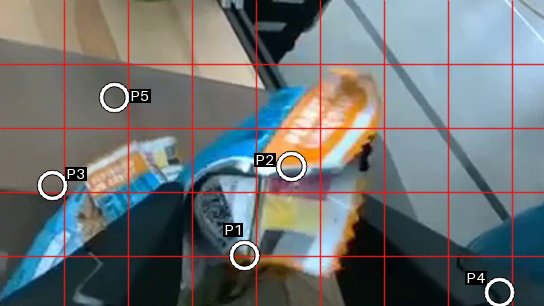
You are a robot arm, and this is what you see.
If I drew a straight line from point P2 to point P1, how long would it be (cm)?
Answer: 1.7 centimetres
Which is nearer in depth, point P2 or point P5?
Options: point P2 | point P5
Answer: point P2
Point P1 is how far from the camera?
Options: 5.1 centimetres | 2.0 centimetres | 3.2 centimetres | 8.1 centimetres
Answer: 8.1 centimetres
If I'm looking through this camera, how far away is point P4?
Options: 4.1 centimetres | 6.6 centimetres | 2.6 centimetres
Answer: 6.6 centimetres
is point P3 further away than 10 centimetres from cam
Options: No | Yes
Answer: Yes
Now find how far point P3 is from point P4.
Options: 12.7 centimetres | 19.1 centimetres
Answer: 19.1 centimetres
